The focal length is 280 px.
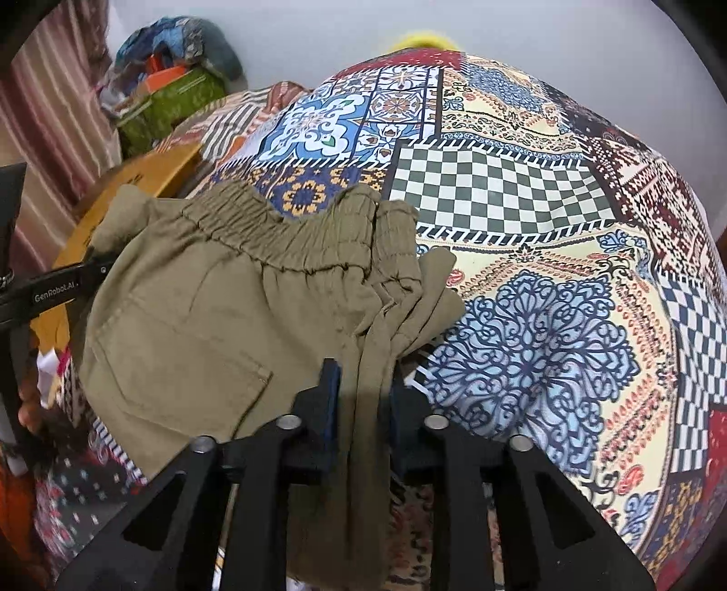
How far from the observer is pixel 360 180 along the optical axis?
0.863 ft

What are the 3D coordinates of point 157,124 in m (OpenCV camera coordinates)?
(-0.899, -0.807, 0.848)

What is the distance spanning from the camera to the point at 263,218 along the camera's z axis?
0.644 feet

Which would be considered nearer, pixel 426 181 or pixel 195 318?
pixel 195 318

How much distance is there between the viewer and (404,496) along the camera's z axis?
10.2 cm

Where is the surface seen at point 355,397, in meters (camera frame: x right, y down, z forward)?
(0.000, 0.041, 0.114)

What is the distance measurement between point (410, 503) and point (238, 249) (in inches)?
7.18

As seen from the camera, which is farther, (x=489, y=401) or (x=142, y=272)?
(x=142, y=272)

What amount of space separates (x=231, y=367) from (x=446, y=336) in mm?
117

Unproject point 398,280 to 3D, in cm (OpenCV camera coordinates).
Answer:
(2.3, -1.1, 14.6)

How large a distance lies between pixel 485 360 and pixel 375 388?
5.8 centimetres

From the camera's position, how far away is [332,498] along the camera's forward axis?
0.092 meters

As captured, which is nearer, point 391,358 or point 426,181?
point 391,358

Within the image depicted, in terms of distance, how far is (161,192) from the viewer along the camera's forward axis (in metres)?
0.400

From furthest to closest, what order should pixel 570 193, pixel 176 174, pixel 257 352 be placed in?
1. pixel 176 174
2. pixel 570 193
3. pixel 257 352

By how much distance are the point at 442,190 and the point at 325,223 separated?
136 mm

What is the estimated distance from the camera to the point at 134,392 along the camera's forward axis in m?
0.120

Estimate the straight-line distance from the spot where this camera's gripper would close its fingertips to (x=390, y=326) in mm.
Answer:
29

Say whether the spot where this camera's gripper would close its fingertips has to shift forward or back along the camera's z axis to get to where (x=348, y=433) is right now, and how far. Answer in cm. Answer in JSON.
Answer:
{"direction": "back", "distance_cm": 2.3}

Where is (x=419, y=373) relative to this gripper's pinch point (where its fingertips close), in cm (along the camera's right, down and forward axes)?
(3.4, 0.2, 1.7)

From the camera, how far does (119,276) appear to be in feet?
0.528

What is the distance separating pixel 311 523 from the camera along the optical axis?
0.088 metres

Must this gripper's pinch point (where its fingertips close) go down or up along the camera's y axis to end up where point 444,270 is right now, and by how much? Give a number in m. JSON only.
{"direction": "up", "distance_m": 0.054}

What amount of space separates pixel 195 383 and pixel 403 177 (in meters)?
0.251

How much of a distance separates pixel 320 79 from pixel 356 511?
1461 millimetres

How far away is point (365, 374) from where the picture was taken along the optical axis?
0.388ft

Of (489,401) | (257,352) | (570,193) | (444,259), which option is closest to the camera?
(489,401)
